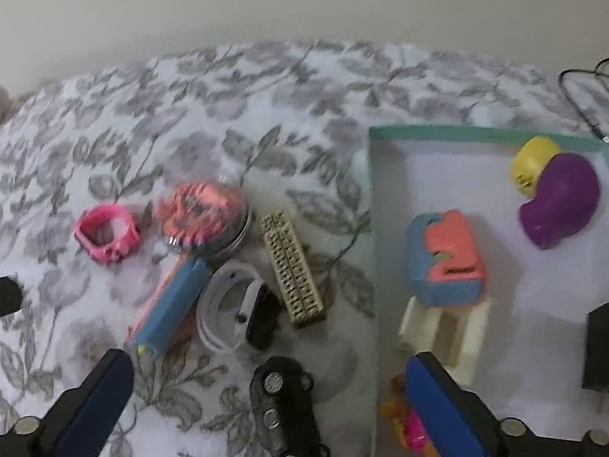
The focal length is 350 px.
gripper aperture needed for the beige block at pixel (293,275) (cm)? 2.2 cm.
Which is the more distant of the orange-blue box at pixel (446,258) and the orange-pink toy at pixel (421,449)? The orange-blue box.
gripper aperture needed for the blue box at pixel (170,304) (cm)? 2.3 cm.
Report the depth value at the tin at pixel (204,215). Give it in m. 0.233 m.
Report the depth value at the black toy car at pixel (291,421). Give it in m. 0.159 m.
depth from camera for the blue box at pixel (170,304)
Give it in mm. 199 mm.
